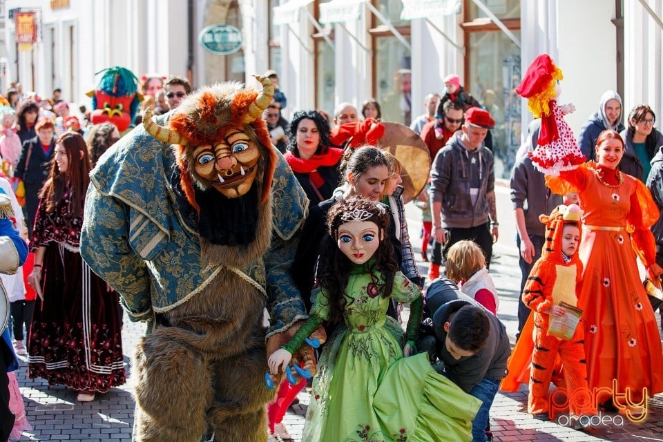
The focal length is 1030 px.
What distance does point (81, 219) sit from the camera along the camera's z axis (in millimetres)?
6785

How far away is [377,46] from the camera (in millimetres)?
17609

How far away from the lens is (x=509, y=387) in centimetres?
660

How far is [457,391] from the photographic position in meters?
4.43

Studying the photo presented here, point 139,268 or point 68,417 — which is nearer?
point 139,268

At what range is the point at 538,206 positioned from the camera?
752 cm

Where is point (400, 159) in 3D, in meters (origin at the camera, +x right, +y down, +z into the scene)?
(0.51, -0.46, 7.64)

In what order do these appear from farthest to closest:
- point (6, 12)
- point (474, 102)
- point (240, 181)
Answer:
1. point (6, 12)
2. point (474, 102)
3. point (240, 181)

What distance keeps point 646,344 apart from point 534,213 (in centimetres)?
148

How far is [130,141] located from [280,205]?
2.29 feet

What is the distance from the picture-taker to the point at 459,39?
14430mm

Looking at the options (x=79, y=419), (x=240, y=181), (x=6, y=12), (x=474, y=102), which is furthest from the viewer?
(x=6, y=12)

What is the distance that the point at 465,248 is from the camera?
5.75 metres

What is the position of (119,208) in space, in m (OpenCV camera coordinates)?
(-0.85, -0.05, 4.12)

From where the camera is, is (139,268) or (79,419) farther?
(79,419)

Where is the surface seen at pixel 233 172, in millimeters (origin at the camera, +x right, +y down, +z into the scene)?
(-393, -195, 4102)

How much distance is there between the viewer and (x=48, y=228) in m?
6.78

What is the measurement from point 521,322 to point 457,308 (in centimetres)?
320

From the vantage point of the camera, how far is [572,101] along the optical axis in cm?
1152

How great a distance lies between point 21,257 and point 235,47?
17.7m

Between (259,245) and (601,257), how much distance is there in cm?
299

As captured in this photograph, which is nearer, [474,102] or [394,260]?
[394,260]

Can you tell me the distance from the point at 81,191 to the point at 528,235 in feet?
10.6
